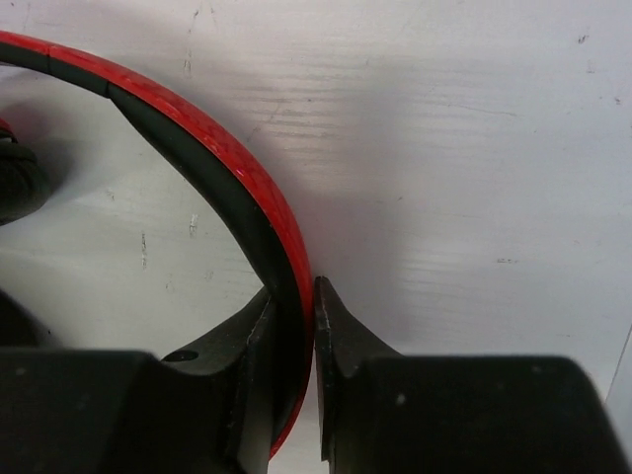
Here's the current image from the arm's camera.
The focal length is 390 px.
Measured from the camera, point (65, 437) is 1.2 inches away.
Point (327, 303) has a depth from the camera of 4.4 inches.
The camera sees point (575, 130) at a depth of 4.8 inches.
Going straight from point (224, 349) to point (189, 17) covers 4.3 inches.
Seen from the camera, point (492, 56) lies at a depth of 4.7 inches.
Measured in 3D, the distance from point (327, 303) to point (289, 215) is 1.2 inches.
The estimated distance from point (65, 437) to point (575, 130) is 5.8 inches.
